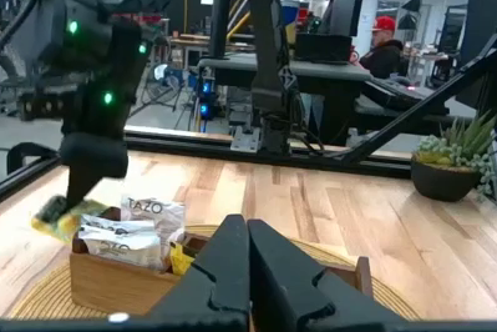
> How far away along the pointing direction is the brown tray located at <138, 276> from the gripper fingertips? Round it.
23 centimetres.
> Seen from my wrist camera, is the brown tray located at <138, 276> above or below my line, and how far? Round it.
Down by 17 centimetres.
> left or right for the brown tray located at <138, 276>
Left.
